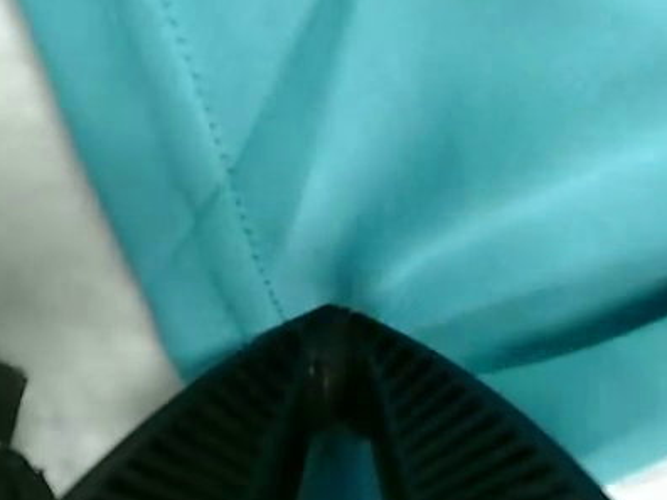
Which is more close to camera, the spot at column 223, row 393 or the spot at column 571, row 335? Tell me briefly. the spot at column 223, row 393
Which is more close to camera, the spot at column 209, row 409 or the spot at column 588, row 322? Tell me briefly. the spot at column 209, row 409
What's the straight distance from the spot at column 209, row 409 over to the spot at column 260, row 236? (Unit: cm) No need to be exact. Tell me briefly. Looks like 3 centimetres.
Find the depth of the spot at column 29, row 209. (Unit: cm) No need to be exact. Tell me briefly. Close to 11 centimetres.
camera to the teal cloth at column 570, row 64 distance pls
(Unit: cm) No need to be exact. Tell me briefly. Looks like 11 centimetres.
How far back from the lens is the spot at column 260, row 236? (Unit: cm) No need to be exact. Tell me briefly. Roughly 11 centimetres.
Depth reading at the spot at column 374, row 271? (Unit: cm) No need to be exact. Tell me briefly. Around 12 centimetres.
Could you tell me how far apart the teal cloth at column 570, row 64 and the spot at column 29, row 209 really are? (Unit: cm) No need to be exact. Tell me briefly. About 8 centimetres.
